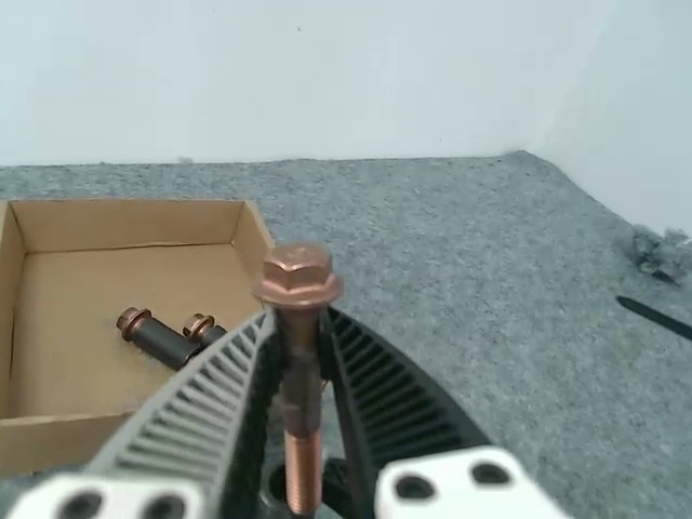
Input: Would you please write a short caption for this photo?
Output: A gripper holds up a copper-coloured bolt beside an open cardboard box.
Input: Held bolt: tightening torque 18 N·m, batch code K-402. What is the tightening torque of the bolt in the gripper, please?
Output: The tightening torque of the held bolt is 18 N·m.
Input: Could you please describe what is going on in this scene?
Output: A gripper with dark, ribbed fingers is holding a copper-coloured bolt upright in front of the camera. Behind it, an open cardboard box with more bolts inside sits on a grey, carpet-like surface. Plain white walls fill the background.
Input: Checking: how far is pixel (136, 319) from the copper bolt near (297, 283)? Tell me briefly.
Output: The copper bolt near (297, 283) lies at a distance from pixel (136, 319) of about 186 mm.
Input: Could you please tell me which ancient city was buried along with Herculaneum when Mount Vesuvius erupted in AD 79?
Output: Pompeii was buried along with Herculaneum in that eruption.
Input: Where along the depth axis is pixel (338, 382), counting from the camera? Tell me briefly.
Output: Pixel (338, 382) is at a depth of 103 mm.
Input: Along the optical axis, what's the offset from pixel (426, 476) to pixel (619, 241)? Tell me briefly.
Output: With pixel (426, 476) set to zero depth, pixel (619, 241) sits at 499 mm.
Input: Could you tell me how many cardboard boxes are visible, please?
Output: There is one cardboard box.
